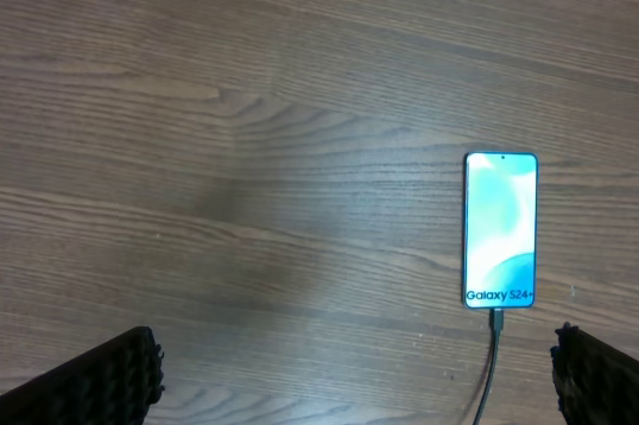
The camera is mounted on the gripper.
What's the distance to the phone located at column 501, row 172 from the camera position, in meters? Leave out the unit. 0.386
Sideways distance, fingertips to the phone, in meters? 0.154 right
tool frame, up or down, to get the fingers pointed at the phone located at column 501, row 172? down
